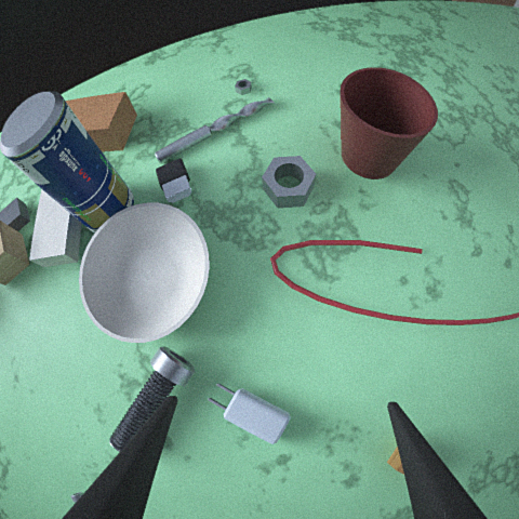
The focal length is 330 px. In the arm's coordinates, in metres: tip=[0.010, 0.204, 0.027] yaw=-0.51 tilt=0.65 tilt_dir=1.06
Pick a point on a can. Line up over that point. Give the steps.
Can: pixel (64, 159)
Going straight down, the gripper lands at: (282, 393)
Gap right in the picture ≈ -0.142 m
Gap up in the picture ≈ 0.131 m
Picture right, in the arm's axes = (cos(yaw), sin(yaw)) = (cos(-0.51), sin(-0.51)) = (0.873, -0.488)
Picture up, in the arm's axes = (-sin(yaw), cos(yaw)) = (0.488, 0.873)
Move = gap right * picture right + gap up * picture up = -0.142 * (0.873, -0.488) + 0.131 * (0.488, 0.873) = (-0.060, 0.184) m
New position = tip + move = (0.010, 0.204) + (-0.060, 0.184) = (-0.050, 0.388) m
Length of the move = sqrt((-0.060)^2 + 0.184^2) = 0.194 m
Already lined up (within 0.02 m)? 0.194 >= 0.02, so no
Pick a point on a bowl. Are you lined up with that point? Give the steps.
Bowl: pixel (144, 273)
Going straight down, the gripper lands at: (282, 393)
Gap right in the picture ≈ -0.115 m
Gap up in the picture ≈ 0.087 m
Picture right, in the arm's axes = (cos(yaw), sin(yaw)) = (cos(-0.51), sin(-0.51)) = (0.873, -0.488)
Picture up, in the arm's axes = (-sin(yaw), cos(yaw)) = (0.488, 0.873)
Move = gap right * picture right + gap up * picture up = -0.115 * (0.873, -0.488) + 0.087 * (0.488, 0.873) = (-0.058, 0.132) m
New position = tip + move = (0.010, 0.204) + (-0.058, 0.132) = (-0.048, 0.336) m
Length of the move = sqrt((-0.058)^2 + 0.132^2) = 0.144 m
Lined up (within 0.02 m)? 0.144 >= 0.02, so no
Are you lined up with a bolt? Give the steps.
Bolt: pixel (152, 394)
Going straight down, the gripper lands at: (282, 393)
Gap right in the picture ≈ -0.090 m
Gap up in the picture ≈ -0.006 m
Picture right, in the arm's axes = (cos(yaw), sin(yaw)) = (cos(-0.51), sin(-0.51)) = (0.873, -0.488)
Picture up, in the arm's axes = (-sin(yaw), cos(yaw)) = (0.488, 0.873)
Move = gap right * picture right + gap up * picture up = -0.090 * (0.873, -0.488) + (-0.006) * (0.488, 0.873) = (-0.081, 0.039) m
New position = tip + move = (0.010, 0.204) + (-0.081, 0.039) = (-0.071, 0.243) m
Length of the move = sqrt((-0.081)^2 + 0.039^2) = 0.090 m
Lined up (within 0.02 m)? 0.090 >= 0.02, so no
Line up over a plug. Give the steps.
Plug: pixel (254, 414)
Going straight down, the gripper lands at: (282, 393)
Gap right in the picture ≈ -0.018 m
Gap up in the picture ≈ -0.013 m
Picture right, in the arm's axes = (cos(yaw), sin(yaw)) = (cos(-0.51), sin(-0.51)) = (0.873, -0.488)
Picture up, in the arm's axes = (-sin(yaw), cos(yaw)) = (0.488, 0.873)
Move = gap right * picture right + gap up * picture up = -0.018 * (0.873, -0.488) + (-0.013) * (0.488, 0.873) = (-0.022, -0.003) m
New position = tip + move = (0.010, 0.204) + (-0.022, -0.003) = (-0.012, 0.201) m
Length of the move = sqrt((-0.022)^2 + (-0.003)^2) = 0.022 m
Already lined up (within 0.02 m)? 0.022 >= 0.02, so no
